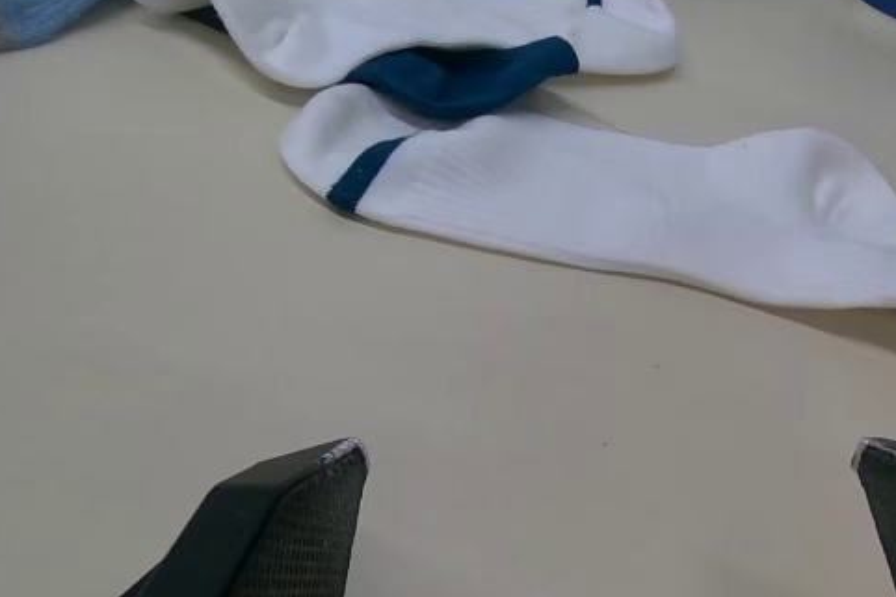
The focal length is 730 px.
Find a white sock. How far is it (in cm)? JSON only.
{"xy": [305, 19], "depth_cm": 23.9}
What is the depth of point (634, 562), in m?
0.143
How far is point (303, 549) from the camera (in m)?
0.079
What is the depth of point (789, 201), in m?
0.254
